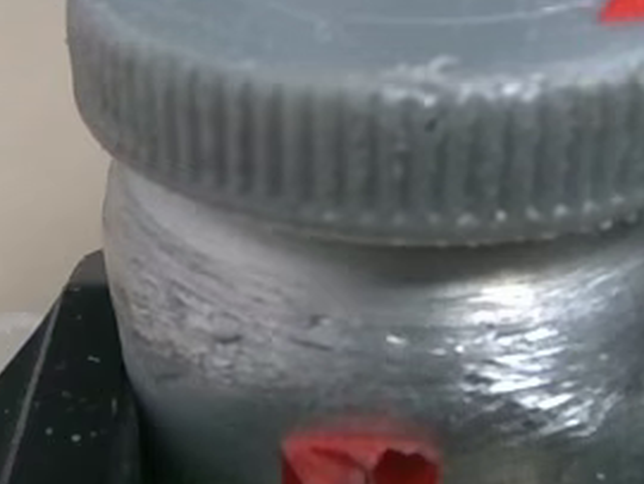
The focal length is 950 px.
Query: dist the point at (132,478) to the point at (206,351), in m? Tell me briefly.
Result: Somewhere around 0.012 metres.
Query: At what distance from the camera does the point at (132,478) appear, in m? Tell me briefly.
Result: Roughly 0.065 metres from the viewpoint.
Query: depth of the point at (502,435)
(Unit: m) Tell me briefly.
Result: Roughly 0.058 metres from the viewpoint.
Query: How far off is the point at (122,201) from whoever took this picture, in m? Tell me briefly.
Result: Close to 0.063 metres.
Query: Estimate how far from the lens the point at (151,463) is. (Unit: m) Tell me briefly.
Result: Estimated at 0.070 metres.
